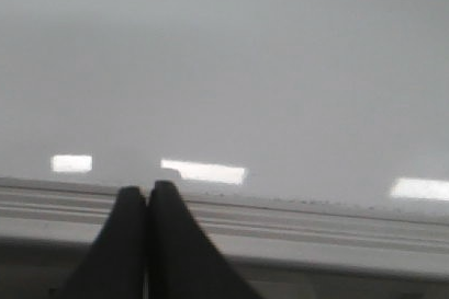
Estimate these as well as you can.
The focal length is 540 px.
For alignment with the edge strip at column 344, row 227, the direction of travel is right.
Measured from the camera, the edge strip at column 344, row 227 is 16.8cm away.
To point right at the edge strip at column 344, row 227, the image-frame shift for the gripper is down.
